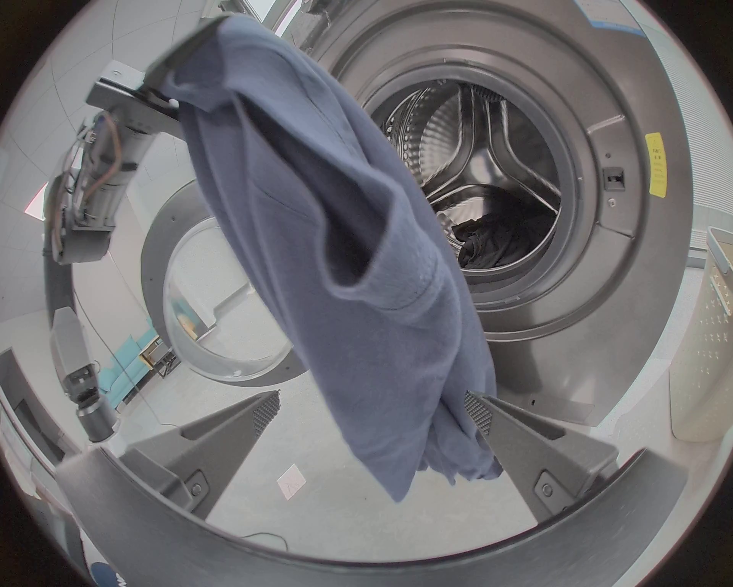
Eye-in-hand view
**depth from camera for the crumpled dark cloth at pixel (x=497, y=238)
(A) 74 centimetres
(B) 36 centimetres**
(B)

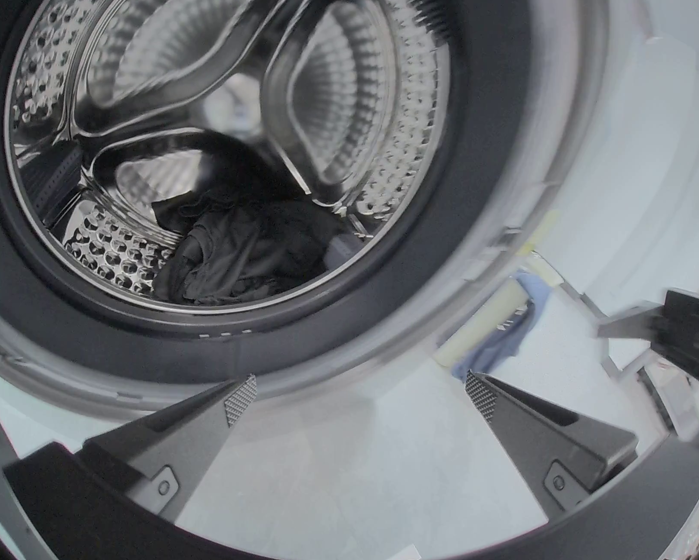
**depth from camera for the surface at (x=502, y=219)
(A) 20 centimetres
(B) 13 centimetres**
(B)

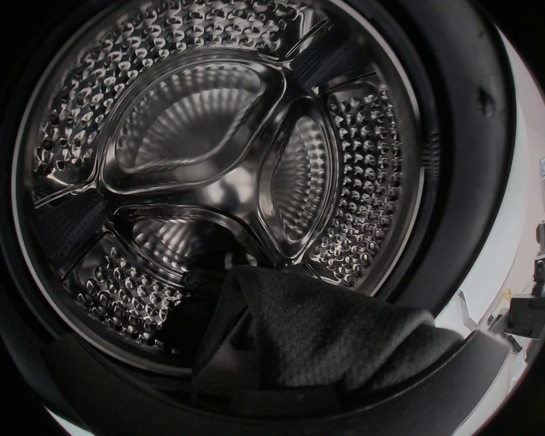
**depth from camera for the drum at pixel (x=228, y=142)
(A) 21 centimetres
(B) 87 centimetres
(C) 177 centimetres
(D) 43 centimetres**
(A)

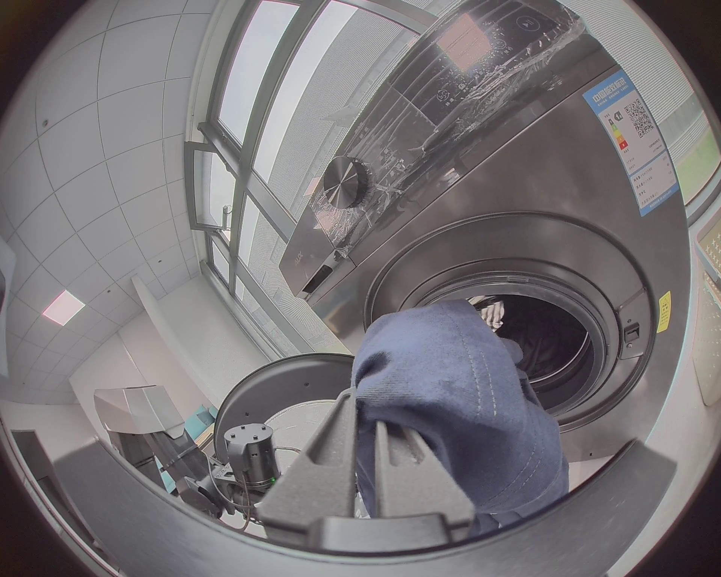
**depth from camera for the surface at (x=316, y=240)
(A) 29 centimetres
(B) 7 centimetres
(C) 14 centimetres
(D) 4 centimetres**
(A)

